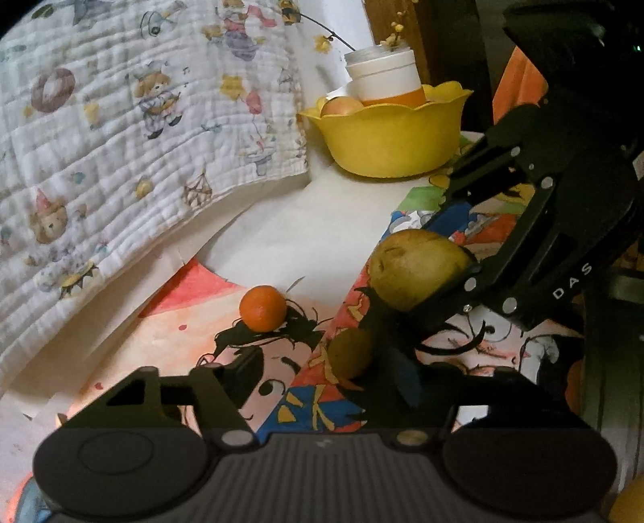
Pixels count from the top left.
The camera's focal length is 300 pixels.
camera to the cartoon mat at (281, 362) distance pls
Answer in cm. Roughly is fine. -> 19 cm
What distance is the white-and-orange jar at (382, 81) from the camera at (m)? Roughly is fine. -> 0.27 m
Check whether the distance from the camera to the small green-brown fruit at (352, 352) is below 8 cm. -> no
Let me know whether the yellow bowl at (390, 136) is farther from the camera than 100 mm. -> yes
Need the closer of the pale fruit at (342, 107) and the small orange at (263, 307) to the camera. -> the small orange
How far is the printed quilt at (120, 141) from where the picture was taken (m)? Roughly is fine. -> 0.16 m
